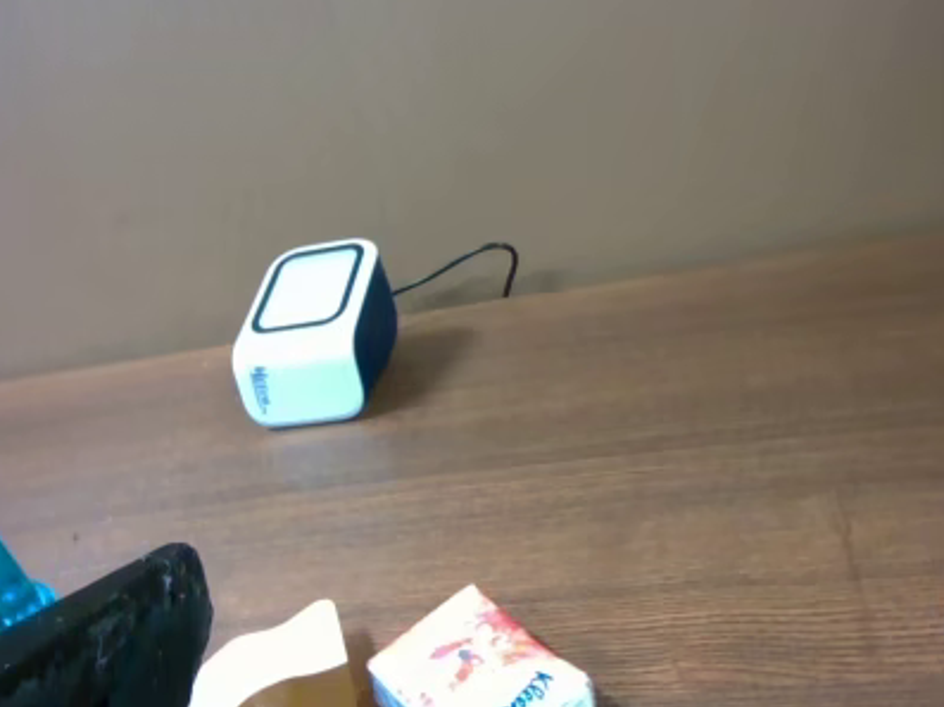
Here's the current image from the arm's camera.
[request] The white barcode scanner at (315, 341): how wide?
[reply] roughly 111 mm
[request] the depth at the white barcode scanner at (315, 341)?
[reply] roughly 504 mm
